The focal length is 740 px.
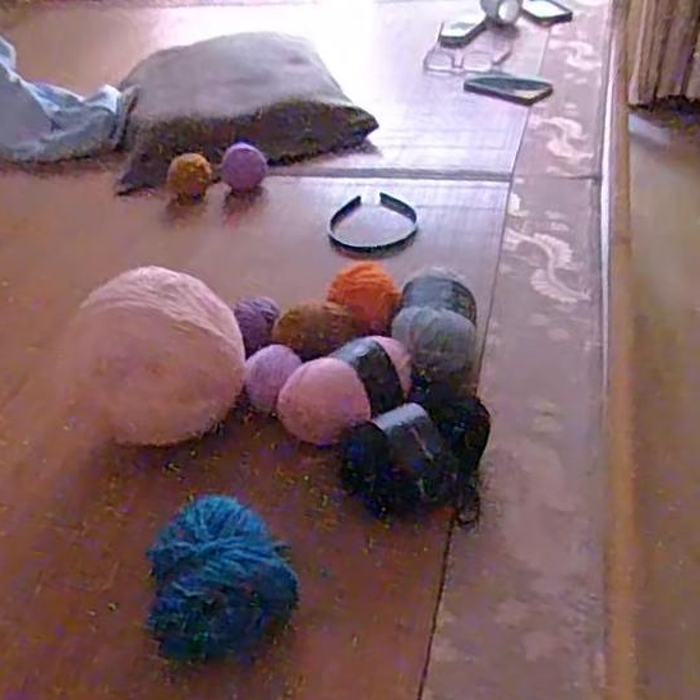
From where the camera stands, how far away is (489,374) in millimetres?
706

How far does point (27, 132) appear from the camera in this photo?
1.307 m

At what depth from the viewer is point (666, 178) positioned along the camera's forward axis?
1889 millimetres

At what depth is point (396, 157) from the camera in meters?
1.101

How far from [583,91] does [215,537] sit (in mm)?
1026

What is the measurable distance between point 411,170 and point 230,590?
0.718 metres

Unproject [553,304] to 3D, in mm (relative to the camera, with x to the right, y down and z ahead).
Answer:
(220, -49, 799)

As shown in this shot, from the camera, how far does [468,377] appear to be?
2.182 feet

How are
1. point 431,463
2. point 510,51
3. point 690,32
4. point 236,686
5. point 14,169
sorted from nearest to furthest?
1. point 236,686
2. point 431,463
3. point 14,169
4. point 510,51
5. point 690,32

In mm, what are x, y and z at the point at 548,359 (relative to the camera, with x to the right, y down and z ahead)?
(194, 9, 723)

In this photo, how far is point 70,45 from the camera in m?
1.948

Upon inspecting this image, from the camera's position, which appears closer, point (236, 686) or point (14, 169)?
point (236, 686)

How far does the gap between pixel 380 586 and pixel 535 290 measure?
41.2 centimetres

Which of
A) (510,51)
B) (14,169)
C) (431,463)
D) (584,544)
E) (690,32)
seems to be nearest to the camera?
(584,544)

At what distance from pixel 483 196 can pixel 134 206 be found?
1.676 ft

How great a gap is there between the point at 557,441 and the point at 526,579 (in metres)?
0.139

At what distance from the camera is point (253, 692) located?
0.481 meters

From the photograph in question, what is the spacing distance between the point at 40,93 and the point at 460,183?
0.807 m

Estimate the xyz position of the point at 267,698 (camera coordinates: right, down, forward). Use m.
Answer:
(-0.054, 0.227, 0.480)

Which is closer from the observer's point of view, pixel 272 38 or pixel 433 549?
pixel 433 549

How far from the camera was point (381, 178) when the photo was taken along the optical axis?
3.463 ft

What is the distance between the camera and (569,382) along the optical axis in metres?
0.695

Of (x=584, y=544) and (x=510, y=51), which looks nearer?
(x=584, y=544)
